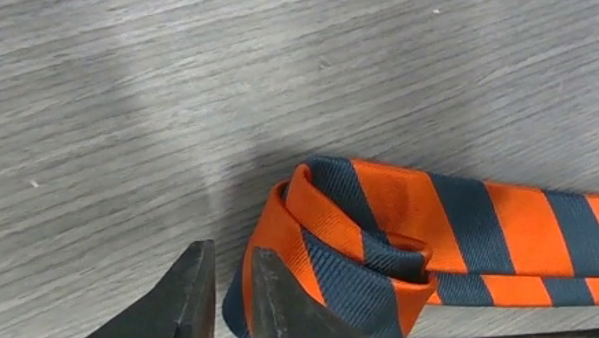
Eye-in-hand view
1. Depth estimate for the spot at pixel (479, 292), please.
23.1 centimeters
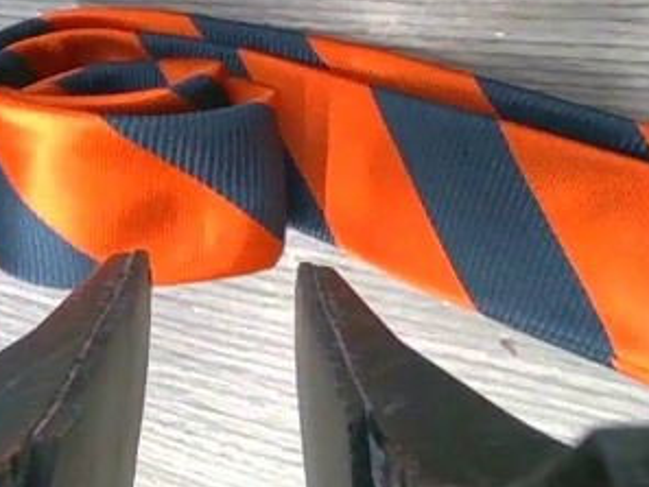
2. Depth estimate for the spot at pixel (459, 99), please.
17.0 centimeters
